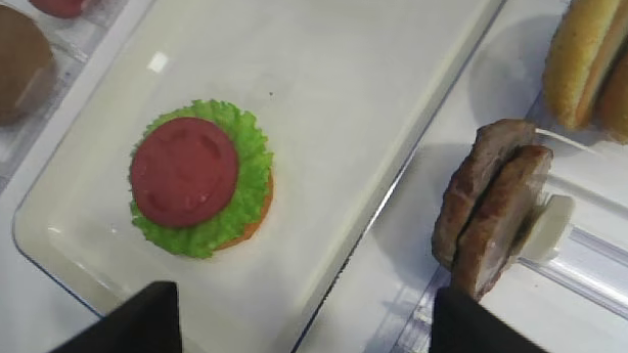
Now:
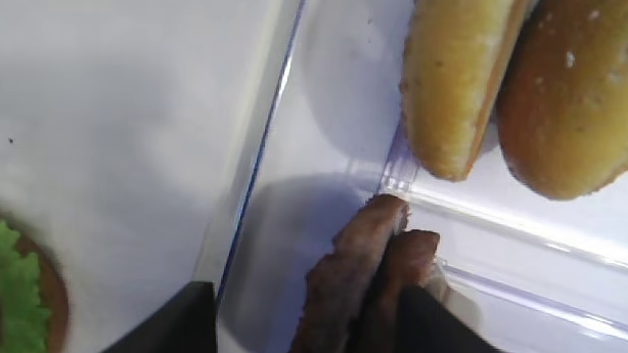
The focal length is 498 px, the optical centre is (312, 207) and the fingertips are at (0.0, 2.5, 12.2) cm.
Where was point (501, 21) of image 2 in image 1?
[611, 14]
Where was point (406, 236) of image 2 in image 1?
[529, 146]
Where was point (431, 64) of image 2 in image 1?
[570, 35]
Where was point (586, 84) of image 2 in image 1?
out of view
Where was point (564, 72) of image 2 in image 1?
out of view
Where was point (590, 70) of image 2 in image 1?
out of view
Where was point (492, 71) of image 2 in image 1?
[603, 40]
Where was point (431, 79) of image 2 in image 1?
[568, 44]
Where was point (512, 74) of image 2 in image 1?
[613, 68]
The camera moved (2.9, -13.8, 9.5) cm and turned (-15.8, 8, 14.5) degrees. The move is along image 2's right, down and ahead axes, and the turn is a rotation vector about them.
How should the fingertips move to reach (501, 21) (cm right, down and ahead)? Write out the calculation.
In image 1: (611, 14)
Lens distortion: small
Without the rotation = (611, 14) rotated by (15.8, -8, -14.5) degrees = (487, -218)
Parallax in y = -218 - 21 = -239 px
Pixels from centre = -218 - 207 = -425 px
Depth = (focal length × move down - pixels from centre × move ahead) / parallax = (498 × (-13.8) - (-425) × 9.5) / (-239) = (-6872.4 - (-4037.5)) / (-239) = -2834.9 / (-239) = 11.9 cm
Right of the camera = (x - centre x) × depth / focal length = (501 - 312) × 11.9 / 498 = 4.5 cm
Down from the camera = (y - centre y) × depth / focal length = (21 - 207) × 11.9 / 498 = -4.4 cm
From the fingertips = (right, down, depth) - fingertips = (4.5, -4.4, 11.9) - (0.0, 2.5, 12.2) = (4.5, -6.9, -0.3) cm
Would closing now pinch that exact spot? no
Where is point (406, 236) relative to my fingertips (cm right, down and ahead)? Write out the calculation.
In image 1: (529, 146)
Lens distortion: small
Without the rotation = (529, 146) rotated by (15.8, -8, -14.5) degrees = (426, -42)
Parallax in y = -42 - 236 = -278 px
Pixels from centre = -42 - 207 = -249 px
Depth = (focal length × move down - pixels from centre × move ahead) / parallax = (498 × (-13.8) - (-249) × 9.5) / (-278) = (-6872.4 - (-2365.5)) / (-278) = -4506.9 / (-278) = 16.2 cm
Right of the camera = (x - centre x) × depth / focal length = (406 - 312) × 16.2 / 498 = 3.1 cm
Down from the camera = (y - centre y) × depth / focal length = (236 - 207) × 16.2 / 498 = 0.9 cm
From the fingertips = (right, down, depth) - fingertips = (3.1, 0.9, 16.2) - (0.0, 2.5, 12.2) = (3.1, -1.6, 4.0) cm
Would closing now pinch that exact spot? no
